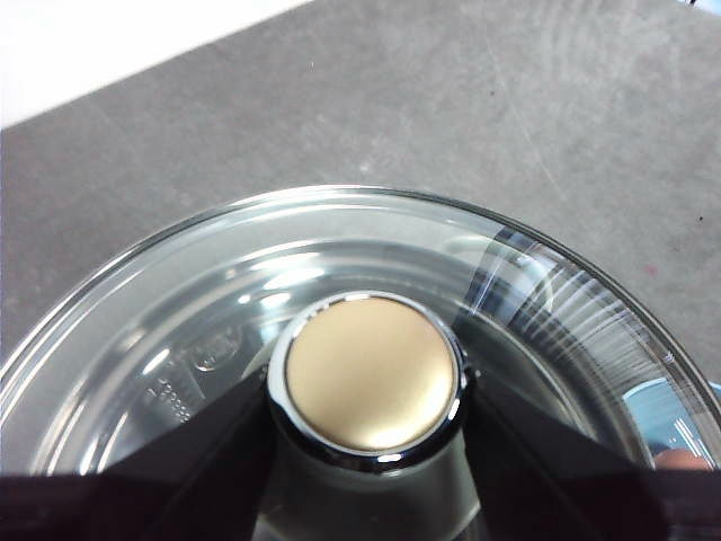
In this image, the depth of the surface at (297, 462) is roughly 10.2 centimeters.
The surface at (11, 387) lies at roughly 15.1 centimeters from the camera.
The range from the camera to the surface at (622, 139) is 51.8 centimeters.
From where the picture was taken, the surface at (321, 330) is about 10.8 centimeters away.
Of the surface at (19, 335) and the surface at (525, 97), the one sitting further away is the surface at (525, 97).
